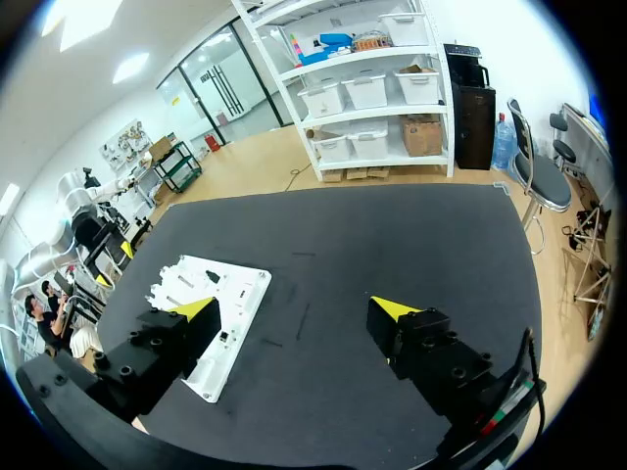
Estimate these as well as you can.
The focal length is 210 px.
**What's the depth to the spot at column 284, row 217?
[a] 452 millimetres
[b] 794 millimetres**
[a] 452 millimetres

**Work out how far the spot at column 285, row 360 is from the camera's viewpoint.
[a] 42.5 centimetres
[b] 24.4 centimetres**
[b] 24.4 centimetres

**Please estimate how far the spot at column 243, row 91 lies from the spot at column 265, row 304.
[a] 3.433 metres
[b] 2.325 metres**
[a] 3.433 metres

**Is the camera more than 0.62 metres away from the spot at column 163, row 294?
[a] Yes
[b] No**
[b] No

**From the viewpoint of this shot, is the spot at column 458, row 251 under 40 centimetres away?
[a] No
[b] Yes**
[b] Yes

